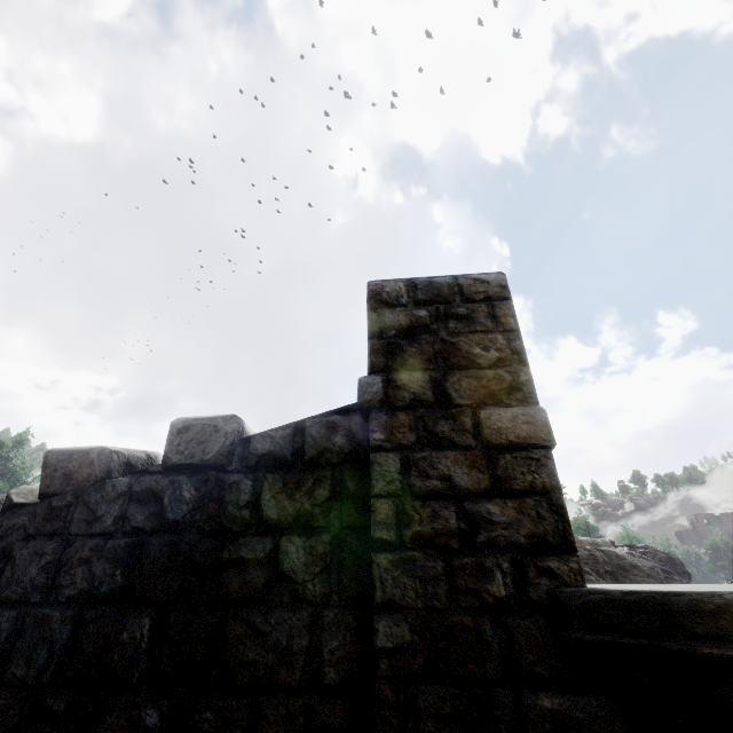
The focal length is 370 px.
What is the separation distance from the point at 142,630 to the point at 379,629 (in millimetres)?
1756

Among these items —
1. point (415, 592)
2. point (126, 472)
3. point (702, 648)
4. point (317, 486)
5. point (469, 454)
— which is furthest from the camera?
point (126, 472)

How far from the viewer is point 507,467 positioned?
258 centimetres

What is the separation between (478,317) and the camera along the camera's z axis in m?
3.20

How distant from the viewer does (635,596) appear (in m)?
1.82

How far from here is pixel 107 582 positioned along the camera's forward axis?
2807mm

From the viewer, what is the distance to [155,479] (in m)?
3.15

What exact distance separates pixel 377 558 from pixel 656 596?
147cm

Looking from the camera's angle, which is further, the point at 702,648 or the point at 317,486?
the point at 317,486

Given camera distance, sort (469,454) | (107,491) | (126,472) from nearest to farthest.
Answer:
1. (469,454)
2. (107,491)
3. (126,472)

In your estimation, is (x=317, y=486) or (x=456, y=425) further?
(x=317, y=486)

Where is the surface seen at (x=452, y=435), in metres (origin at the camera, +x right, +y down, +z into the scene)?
(0.64, 0.52, 2.73)

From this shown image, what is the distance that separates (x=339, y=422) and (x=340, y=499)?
645 mm

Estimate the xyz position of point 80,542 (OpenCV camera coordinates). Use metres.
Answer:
(-2.32, 1.43, 2.98)

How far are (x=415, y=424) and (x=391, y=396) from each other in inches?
11.6

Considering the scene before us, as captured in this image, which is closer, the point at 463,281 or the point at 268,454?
the point at 268,454

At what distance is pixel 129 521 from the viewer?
9.86 feet

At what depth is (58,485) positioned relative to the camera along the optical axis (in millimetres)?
3236

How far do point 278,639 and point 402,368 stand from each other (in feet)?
6.96

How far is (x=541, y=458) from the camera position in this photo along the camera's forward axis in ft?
8.46

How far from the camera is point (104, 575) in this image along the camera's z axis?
2.83 meters

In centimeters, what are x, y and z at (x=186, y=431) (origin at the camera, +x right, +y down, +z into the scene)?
(-161, 58, 328)

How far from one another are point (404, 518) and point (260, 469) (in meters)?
1.30
